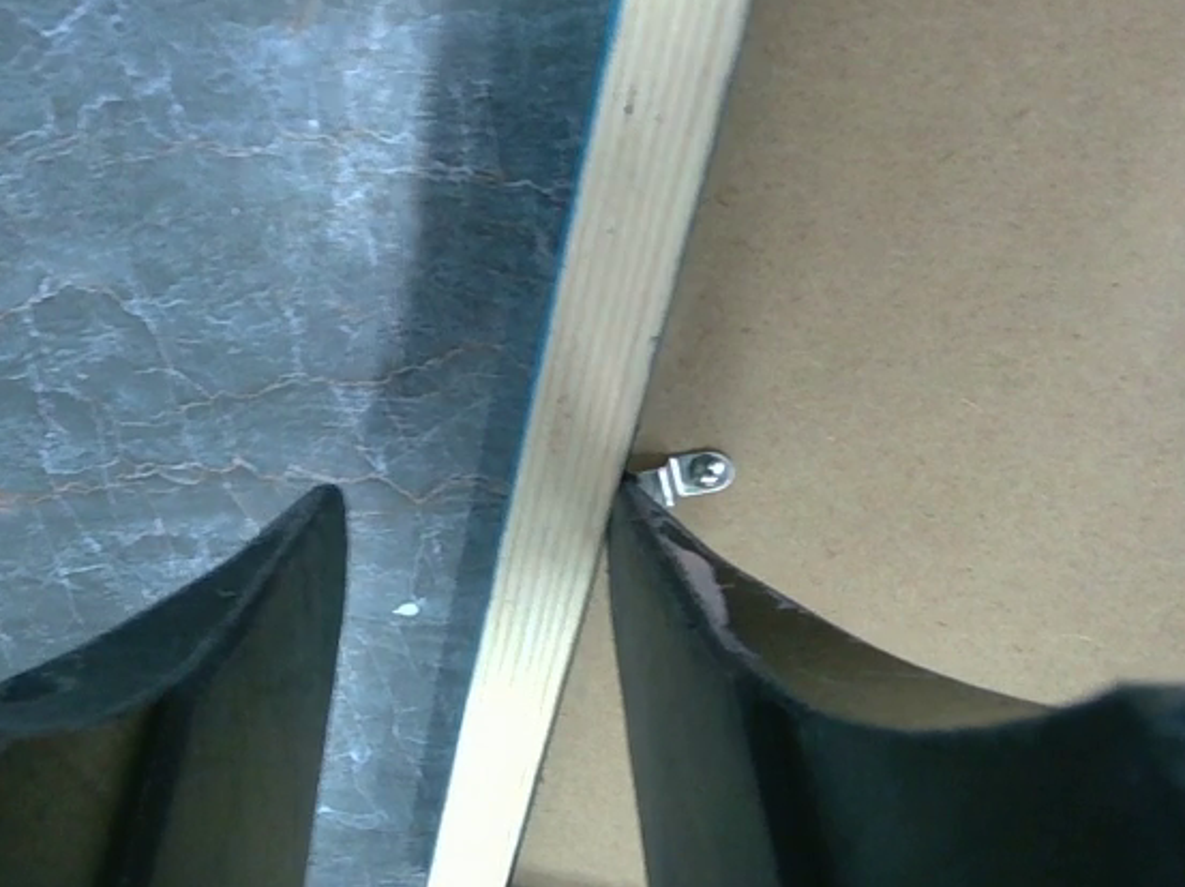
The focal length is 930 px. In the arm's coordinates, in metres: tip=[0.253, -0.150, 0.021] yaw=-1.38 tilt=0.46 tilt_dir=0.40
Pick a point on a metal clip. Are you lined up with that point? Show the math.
Metal clip: at (695, 474)
Going straight down, the gripper lands at: (483, 465)
Error right in the image ≈ 0.036 m
Error up in the image ≈ 0.001 m
Image right, in the arm's axes = (cos(yaw), sin(yaw)) = (cos(-1.38), sin(-1.38)) = (0.190, -0.982)
Image up, in the arm's axes = (-sin(yaw), cos(yaw)) = (0.982, 0.190)
Move = error right * image right + error up * image up = 0.036 * (0.190, -0.982) + 0.001 * (0.982, 0.190) = (0.008, -0.035) m
New position = tip + move = (0.253, -0.150) + (0.008, -0.035) = (0.261, -0.185) m
Length of the move = sqrt(0.008^2 + (-0.035)^2) = 0.036 m
Lined up (within 0.02 m)? 0.036 >= 0.02, so no
